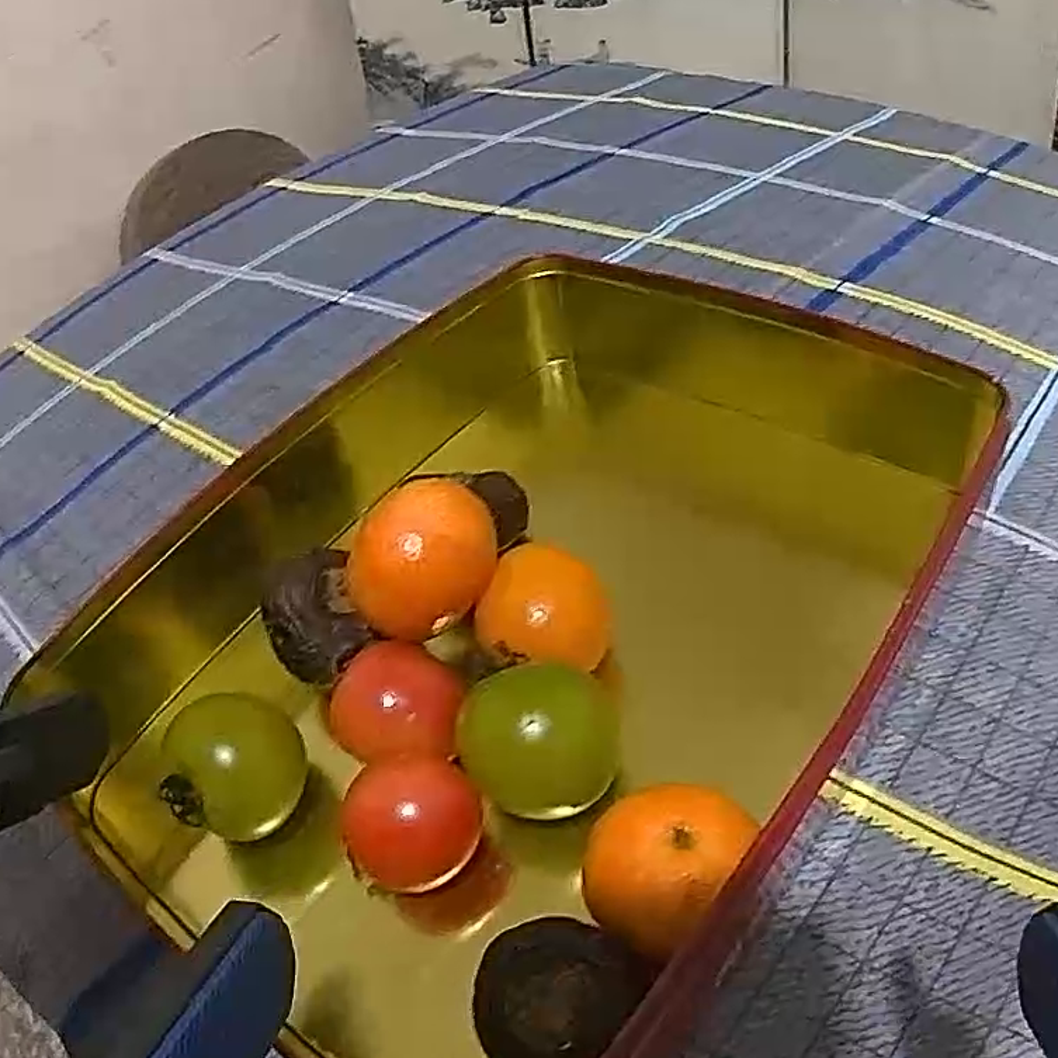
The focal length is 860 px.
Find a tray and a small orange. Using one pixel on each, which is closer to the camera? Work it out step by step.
Tray: pixel (766, 475), depth ≈ 27.0 cm
Small orange: pixel (422, 558), depth ≈ 19.1 cm
Depths: 19.1 < 27.0
Closer to the camera: small orange
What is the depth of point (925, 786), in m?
0.201
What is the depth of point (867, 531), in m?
0.254
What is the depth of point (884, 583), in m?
0.240
